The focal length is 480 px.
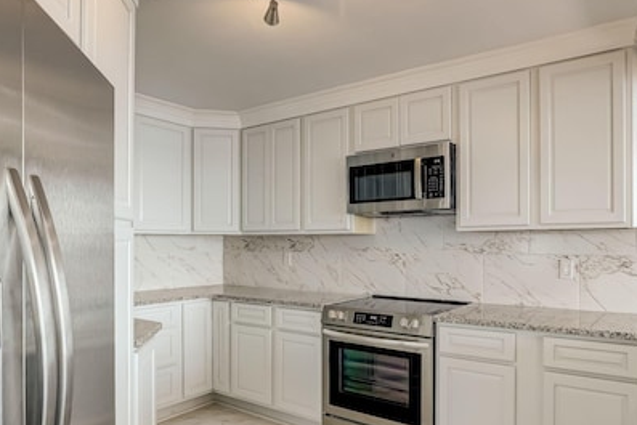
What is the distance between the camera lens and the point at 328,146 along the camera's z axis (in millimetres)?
3563

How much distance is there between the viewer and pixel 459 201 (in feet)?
9.49

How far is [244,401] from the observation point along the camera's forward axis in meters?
3.72

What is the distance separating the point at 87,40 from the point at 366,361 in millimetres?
2214

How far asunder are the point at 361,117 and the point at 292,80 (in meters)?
0.54

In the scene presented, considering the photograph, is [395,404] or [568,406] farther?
[395,404]

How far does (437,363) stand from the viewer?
2611mm

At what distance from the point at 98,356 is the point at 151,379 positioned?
109cm

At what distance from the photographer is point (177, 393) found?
3.58 metres

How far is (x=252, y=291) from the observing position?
4.12 meters

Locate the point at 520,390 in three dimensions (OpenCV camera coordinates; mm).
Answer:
(1045, 921, 2338)

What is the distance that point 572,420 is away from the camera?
2.17m

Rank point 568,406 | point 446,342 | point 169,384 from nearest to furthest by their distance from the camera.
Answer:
point 568,406, point 446,342, point 169,384

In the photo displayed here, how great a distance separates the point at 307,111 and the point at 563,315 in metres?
2.28

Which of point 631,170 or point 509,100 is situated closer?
point 631,170

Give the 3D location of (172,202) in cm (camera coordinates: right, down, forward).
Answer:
(-117, -7, 395)

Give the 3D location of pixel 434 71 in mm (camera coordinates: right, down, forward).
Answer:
(733, -882, 3014)

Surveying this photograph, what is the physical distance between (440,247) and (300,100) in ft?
5.06

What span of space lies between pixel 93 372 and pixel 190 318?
2.59m

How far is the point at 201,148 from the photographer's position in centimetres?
413

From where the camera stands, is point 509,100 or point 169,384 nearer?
point 509,100

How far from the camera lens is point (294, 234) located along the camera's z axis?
3.88 meters

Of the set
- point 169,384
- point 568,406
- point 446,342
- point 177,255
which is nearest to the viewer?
point 568,406
